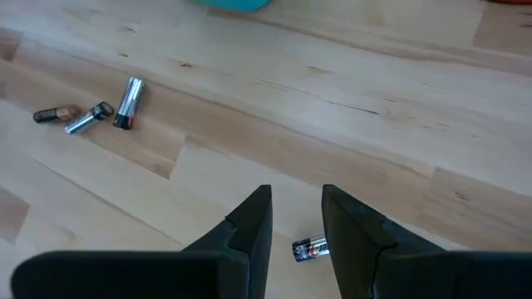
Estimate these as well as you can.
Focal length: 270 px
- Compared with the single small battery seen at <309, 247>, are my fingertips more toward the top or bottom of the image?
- The fingertips are closer to the top edge than the single small battery seen at <309, 247>.
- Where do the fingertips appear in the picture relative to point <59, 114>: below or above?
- The fingertips appear below point <59, 114> in the picture.
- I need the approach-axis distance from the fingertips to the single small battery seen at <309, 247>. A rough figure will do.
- I'd say 2 in.
